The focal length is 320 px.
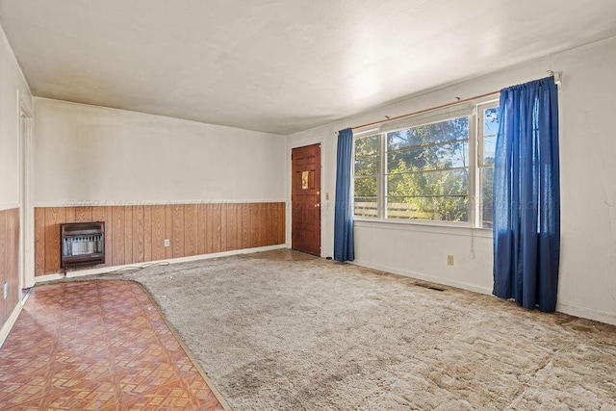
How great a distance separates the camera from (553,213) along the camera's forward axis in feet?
9.81

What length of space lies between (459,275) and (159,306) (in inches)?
133

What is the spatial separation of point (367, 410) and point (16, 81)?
13.5 feet

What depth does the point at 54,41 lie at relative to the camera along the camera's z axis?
2703 millimetres

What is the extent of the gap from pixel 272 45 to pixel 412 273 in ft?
10.8

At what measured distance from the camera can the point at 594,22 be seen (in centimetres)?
245

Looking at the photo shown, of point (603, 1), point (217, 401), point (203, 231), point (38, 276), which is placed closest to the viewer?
point (217, 401)

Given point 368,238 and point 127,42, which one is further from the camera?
point 368,238

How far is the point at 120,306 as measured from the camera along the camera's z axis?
3.23 meters

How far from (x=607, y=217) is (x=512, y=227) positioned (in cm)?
72

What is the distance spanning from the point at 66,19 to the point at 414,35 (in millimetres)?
2682

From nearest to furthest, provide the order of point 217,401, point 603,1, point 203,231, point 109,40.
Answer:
point 217,401 → point 603,1 → point 109,40 → point 203,231

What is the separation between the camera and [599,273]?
9.17 feet

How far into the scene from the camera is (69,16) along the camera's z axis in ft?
7.68

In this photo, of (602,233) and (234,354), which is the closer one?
(234,354)

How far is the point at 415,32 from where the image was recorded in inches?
99.7

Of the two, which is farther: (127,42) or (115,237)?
(115,237)

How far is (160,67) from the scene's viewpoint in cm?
326

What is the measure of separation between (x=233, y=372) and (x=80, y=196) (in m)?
3.88

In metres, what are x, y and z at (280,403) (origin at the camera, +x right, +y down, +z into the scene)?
(-0.15, 1.06, 1.70)

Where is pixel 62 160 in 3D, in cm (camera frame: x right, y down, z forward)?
(-338, -62, 435)

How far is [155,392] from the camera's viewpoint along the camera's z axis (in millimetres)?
1808

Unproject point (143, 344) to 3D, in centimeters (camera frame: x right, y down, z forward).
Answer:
(-125, 105, 241)
